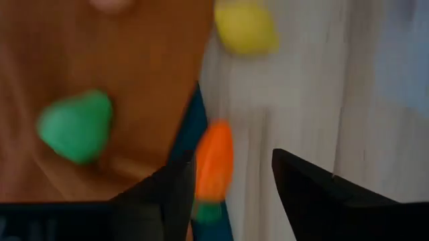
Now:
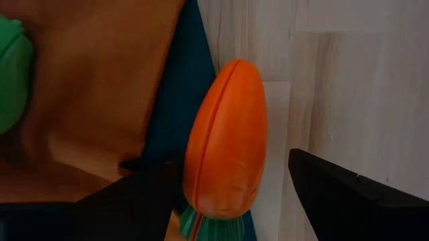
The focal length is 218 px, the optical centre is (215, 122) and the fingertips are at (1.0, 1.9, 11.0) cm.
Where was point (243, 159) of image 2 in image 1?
[221, 171]
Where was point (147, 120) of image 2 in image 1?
[172, 149]
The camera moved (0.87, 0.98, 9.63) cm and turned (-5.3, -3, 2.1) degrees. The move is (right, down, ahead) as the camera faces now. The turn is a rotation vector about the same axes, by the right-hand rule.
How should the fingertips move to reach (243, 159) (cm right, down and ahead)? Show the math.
In image 1: (221, 171)
Lens distortion: small
Corrected for the turn = (221, 171) rotated by (5.3, 3, -2.1) degrees = (234, 150)
Shift in x = 234 - 243 = -9 px, too small to triangulate
Estimated depth ≈ 9.2 cm
Right of the camera = (x - centre x) * depth / focal length = (243 - 215) * 9.2 / 218 = 1.2 cm
Down from the camera = (y - centre y) * depth / focal length = (159 - 122) * 9.2 / 218 = 1.6 cm
From the fingertips = (right, down, depth) - fingertips = (1.2, 1.6, 9.2) - (1.0, 1.9, 11.0) = (0.2, -0.3, -1.8) cm
Is that point where the fingertips would close? yes
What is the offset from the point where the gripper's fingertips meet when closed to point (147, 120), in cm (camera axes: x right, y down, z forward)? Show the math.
In image 1: (172, 149)
Lens distortion: small
Corrected for the turn = (172, 149) rotated by (5.3, 3, -2.1) degrees = (185, 130)
Shift in x = 185 - 147 = 38 px
Pixels from centre = 185 - 215 = -30 px
Depth = (focal length * move right - pixels from centre * move ahead) / shift = (218 * 0.87 - (-30) * 9.63) / 38 = (189.66 - (-288.9)) / 38 = 478.56 / 38 = 12.6 cm
Right of the camera = (x - centre x) * depth / focal length = (147 - 215) * 12.6 / 218 = -3.9 cm
Down from the camera = (y - centre y) * depth / focal length = (120 - 122) * 12.6 / 218 = -0.1 cm
From the fingertips = (right, down, depth) - fingertips = (-3.9, -0.1, 12.6) - (1.0, 1.9, 11.0) = (-4.9, -2.0, 1.6) cm
Is that point where the fingertips would close? no
